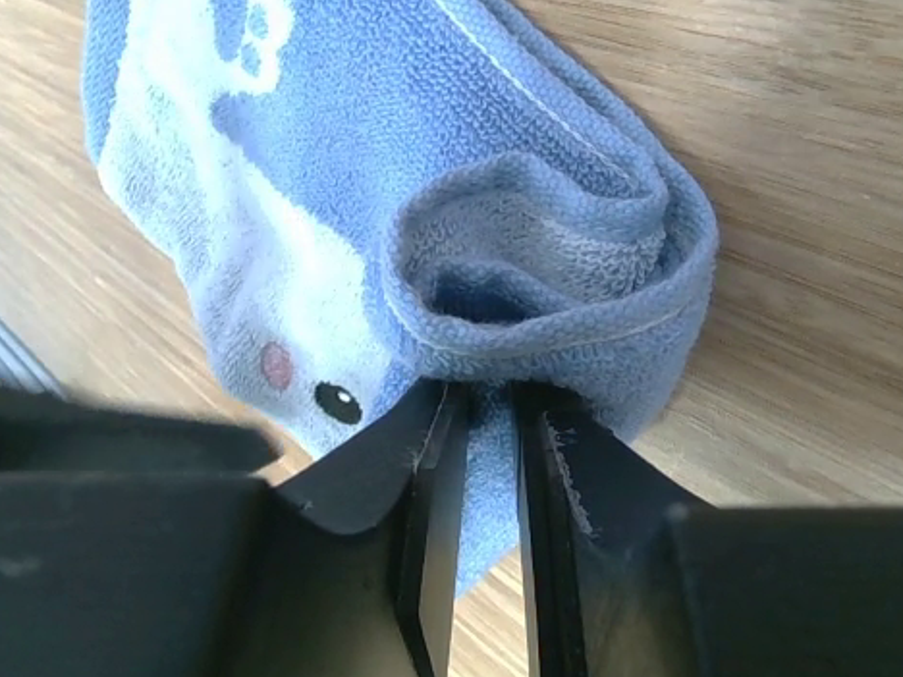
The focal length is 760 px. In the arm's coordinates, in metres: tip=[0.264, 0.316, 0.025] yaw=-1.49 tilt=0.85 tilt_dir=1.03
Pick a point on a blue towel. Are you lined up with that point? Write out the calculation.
Blue towel: at (249, 24)
Spot straight below the gripper: (542, 346)
Gap right in the image ≈ -0.063 m
Gap up in the image ≈ 0.062 m
Image right, in the arm's axes = (cos(yaw), sin(yaw)) = (cos(-1.49), sin(-1.49)) = (0.081, -0.997)
Image up, in the arm's axes = (-sin(yaw), cos(yaw)) = (0.997, 0.081)
Move = gap right × image right + gap up × image up = -0.063 × (0.081, -0.997) + 0.062 × (0.997, 0.081) = (0.057, 0.068) m
Target = tip + move = (0.264, 0.316) + (0.057, 0.068) = (0.321, 0.384) m
Length of the move = √(0.057² + 0.068²) = 0.089 m
Lined up (within 0.02 m)? 0.089 ≥ 0.02, so no
